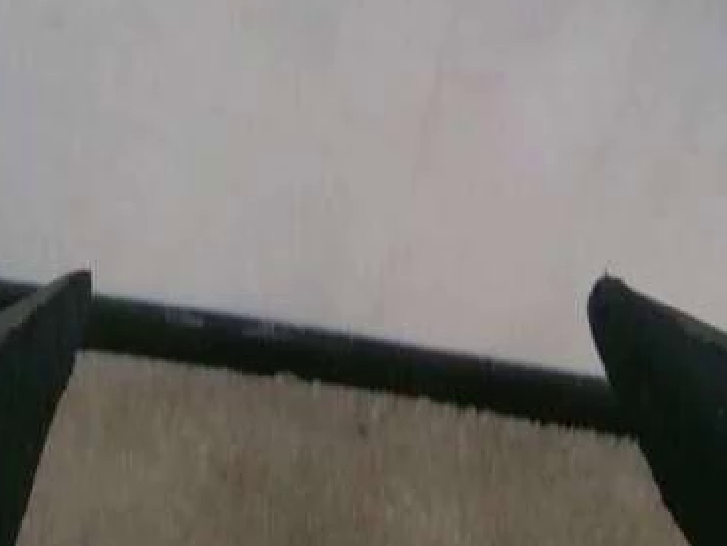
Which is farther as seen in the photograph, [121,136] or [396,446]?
[396,446]

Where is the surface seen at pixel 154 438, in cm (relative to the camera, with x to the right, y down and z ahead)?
(-17.1, 10.2, 50.7)

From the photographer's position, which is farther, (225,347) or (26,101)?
(225,347)

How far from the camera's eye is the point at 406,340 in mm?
535

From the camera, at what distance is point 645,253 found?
0.468 meters

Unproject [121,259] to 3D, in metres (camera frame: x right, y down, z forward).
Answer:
(-0.188, -0.008, 0.480)

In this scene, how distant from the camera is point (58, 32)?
14.32 inches

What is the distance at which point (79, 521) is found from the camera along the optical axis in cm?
46.0

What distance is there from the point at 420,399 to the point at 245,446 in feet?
0.521

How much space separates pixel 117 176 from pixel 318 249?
148mm

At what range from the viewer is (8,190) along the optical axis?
43.8 cm

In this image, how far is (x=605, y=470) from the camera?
1.906ft

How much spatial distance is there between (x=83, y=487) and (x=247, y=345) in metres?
0.156

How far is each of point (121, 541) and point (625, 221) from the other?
1.302 feet

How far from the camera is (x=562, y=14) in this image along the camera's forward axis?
36.1 centimetres

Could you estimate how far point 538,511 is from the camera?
55.1 centimetres

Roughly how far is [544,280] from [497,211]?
6.9cm

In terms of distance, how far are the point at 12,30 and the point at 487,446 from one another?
1.437 ft

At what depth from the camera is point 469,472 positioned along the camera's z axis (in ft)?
1.819

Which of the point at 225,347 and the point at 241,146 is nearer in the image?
the point at 241,146

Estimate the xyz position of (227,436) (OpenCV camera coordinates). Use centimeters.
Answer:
(-11.3, 10.2, 52.0)
